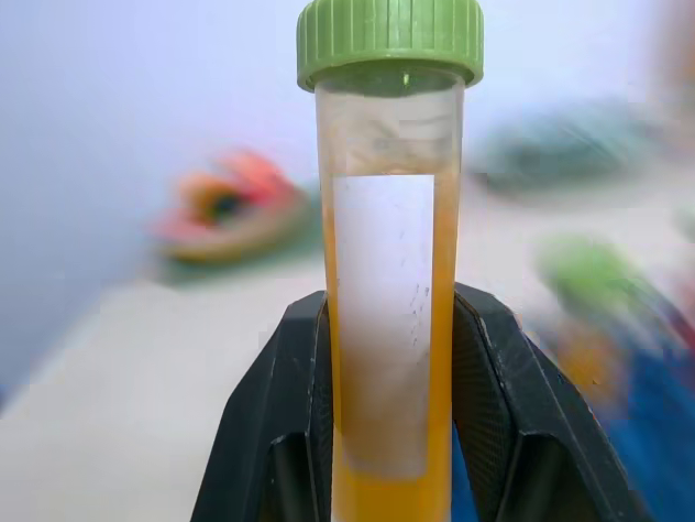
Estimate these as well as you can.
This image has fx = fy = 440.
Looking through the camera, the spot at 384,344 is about 79 mm away.
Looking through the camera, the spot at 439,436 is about 87 mm away.
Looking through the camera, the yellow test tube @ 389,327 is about 79 mm away.
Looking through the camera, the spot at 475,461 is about 72 mm away.
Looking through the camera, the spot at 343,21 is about 67 mm away.
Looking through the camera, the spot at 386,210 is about 75 mm away.
